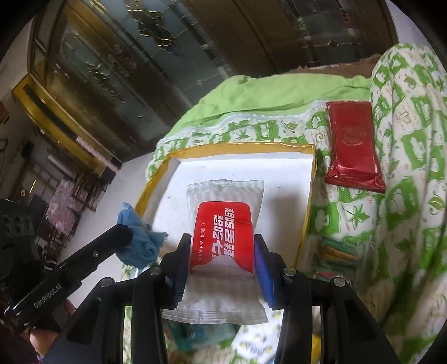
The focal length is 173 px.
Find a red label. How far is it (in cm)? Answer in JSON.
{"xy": [223, 232], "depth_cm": 11.3}
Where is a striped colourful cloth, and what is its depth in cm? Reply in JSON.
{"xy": [338, 249], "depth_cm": 14.2}
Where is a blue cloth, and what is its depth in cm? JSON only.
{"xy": [139, 247], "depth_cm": 14.3}
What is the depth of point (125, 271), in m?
0.30
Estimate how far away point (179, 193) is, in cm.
32.7
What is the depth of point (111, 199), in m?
1.94
